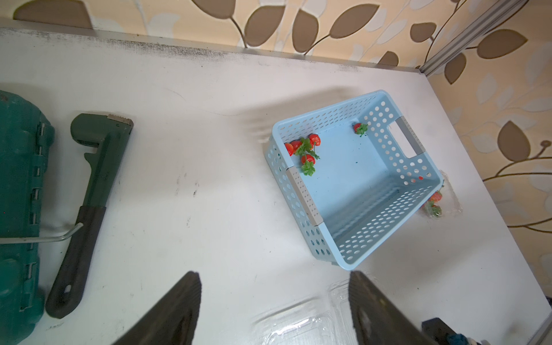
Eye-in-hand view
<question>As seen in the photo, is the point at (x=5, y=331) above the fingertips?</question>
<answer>no</answer>
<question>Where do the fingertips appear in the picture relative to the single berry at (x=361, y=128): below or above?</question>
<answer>below</answer>
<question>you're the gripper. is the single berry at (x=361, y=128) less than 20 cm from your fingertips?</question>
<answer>no</answer>
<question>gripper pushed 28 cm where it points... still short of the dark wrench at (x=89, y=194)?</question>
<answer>no</answer>
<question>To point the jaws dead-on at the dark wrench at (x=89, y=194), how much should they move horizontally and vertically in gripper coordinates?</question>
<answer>22.4 cm left; 4.0 cm down</answer>
